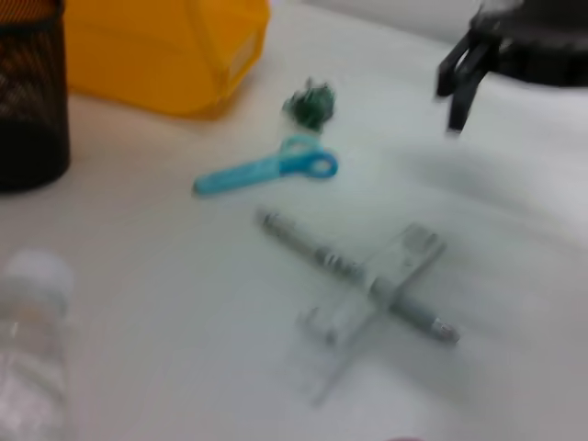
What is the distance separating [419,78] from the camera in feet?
2.10

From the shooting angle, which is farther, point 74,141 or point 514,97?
point 514,97

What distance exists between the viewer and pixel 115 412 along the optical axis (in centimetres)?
24.9

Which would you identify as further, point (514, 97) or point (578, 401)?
point (514, 97)

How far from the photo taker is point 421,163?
48.4cm

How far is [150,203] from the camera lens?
36.9 centimetres

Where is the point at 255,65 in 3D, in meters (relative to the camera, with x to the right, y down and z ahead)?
(-0.033, -0.163, 0.584)

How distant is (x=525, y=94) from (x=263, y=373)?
529 mm

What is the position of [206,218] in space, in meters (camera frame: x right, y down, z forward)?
(-0.054, -0.003, 0.369)

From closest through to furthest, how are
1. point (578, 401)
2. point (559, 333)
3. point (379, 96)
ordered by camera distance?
point (578, 401), point (559, 333), point (379, 96)

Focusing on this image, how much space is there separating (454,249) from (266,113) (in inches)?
8.33

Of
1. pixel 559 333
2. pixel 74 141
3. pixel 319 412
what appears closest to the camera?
pixel 319 412

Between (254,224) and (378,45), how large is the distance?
0.42 m

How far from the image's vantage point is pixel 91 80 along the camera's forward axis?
0.46m

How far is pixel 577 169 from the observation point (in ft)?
1.74

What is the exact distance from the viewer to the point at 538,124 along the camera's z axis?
59.6cm

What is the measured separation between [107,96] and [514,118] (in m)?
0.41

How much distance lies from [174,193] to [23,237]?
9.9cm

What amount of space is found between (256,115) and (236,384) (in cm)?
28.6

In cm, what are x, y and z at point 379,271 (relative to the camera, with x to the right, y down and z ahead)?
(5.7, 3.1, 34.9)

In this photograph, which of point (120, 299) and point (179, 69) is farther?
point (179, 69)

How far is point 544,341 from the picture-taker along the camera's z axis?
0.34 meters

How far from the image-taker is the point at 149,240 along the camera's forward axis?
34.2 cm
